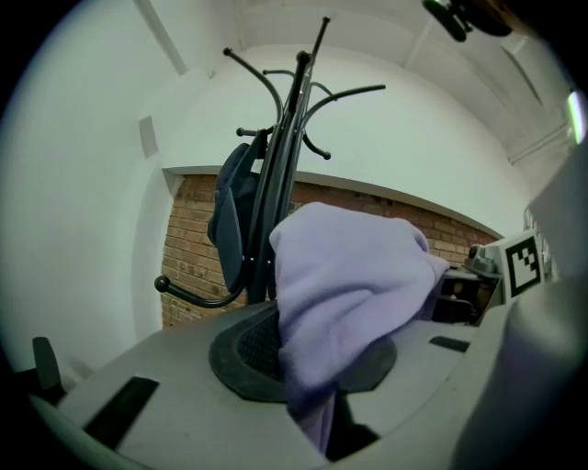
Operator: camera to the cloth located at [344, 294] distance pls
Give it in cm. A rough figure will do. Number only.
Robot: 8
Operator: Give me the range from the camera to point [292, 116]. Give it in cm. A rough figure will do. Number only.
Robot: 21
Operator: Say the depth of point [306, 174]. Give it in cm. A rough figure will do. Number only.
Robot: 54
Operator: What's the camera's distance to point [277, 325] in cm? A rough figure will do. Number only.
Robot: 9
Operator: Estimate how far from the lens point [265, 279] is. Give it in cm. A rough figure will do. Number only.
Robot: 20
